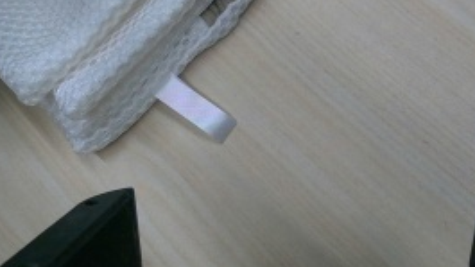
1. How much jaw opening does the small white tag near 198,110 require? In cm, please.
1.1 cm.
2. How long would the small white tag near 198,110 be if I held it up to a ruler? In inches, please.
1.3 in.
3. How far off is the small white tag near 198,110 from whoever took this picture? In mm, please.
150 mm.
